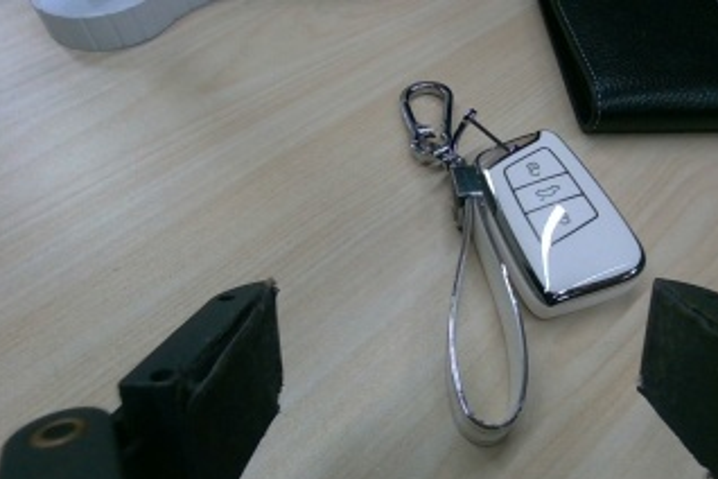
<question>If the picture were gradually cropped from its left side, which of the key fob or the wallet would survive longer?</question>
<answer>the wallet</answer>
<question>Scanning sideways across the image, starting from which edge, right or left, would the key fob turn up later?</question>
<answer>left</answer>
<question>Would lifting the wallet straight up in the picture leave it on the right side of the image?</question>
<answer>yes</answer>
